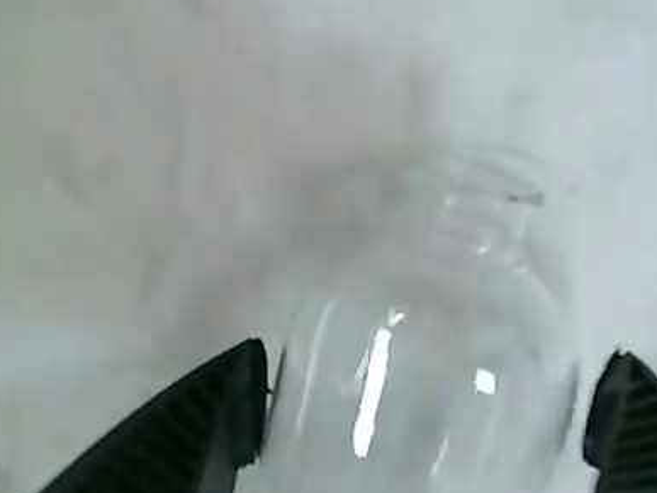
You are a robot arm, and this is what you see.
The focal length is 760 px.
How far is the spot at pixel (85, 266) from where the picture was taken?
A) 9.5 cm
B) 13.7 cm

B

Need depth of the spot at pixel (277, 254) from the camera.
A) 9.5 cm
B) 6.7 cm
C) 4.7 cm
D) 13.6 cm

D

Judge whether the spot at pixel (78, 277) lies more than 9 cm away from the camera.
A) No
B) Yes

B

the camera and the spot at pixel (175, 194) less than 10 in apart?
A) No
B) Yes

B

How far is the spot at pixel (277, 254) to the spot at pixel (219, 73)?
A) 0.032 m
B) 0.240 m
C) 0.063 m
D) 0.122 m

A

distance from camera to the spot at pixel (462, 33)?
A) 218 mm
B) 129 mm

B

